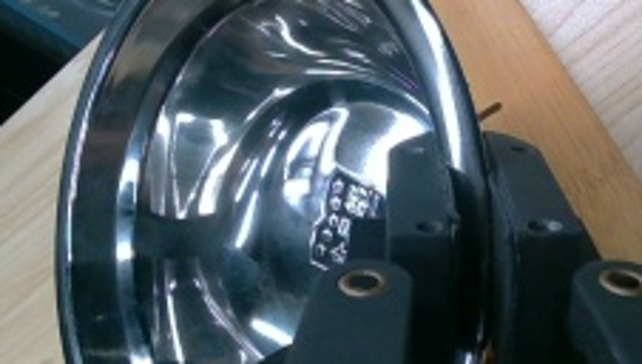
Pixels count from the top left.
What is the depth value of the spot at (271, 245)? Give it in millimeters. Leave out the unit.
163

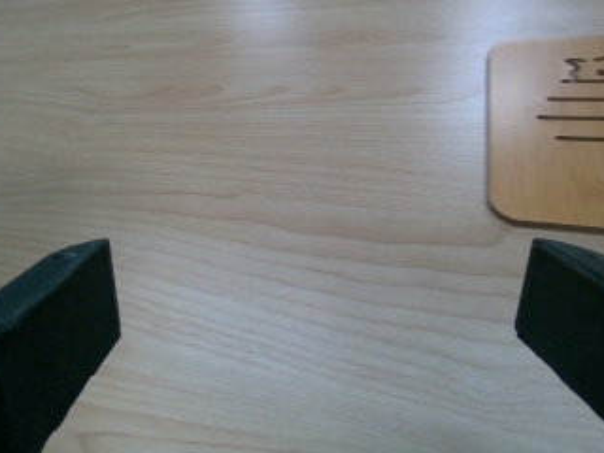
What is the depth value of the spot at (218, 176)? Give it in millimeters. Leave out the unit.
229

